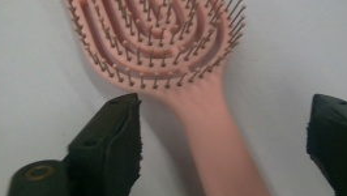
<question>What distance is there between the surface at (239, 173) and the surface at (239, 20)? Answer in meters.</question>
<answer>0.081 m</answer>
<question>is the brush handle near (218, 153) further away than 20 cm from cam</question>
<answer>no</answer>
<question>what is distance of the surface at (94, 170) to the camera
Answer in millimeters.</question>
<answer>The surface at (94, 170) sits about 67 mm away.</answer>
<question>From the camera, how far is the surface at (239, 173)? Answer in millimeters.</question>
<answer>Close to 113 mm.</answer>
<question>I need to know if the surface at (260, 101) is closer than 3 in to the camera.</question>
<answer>no</answer>
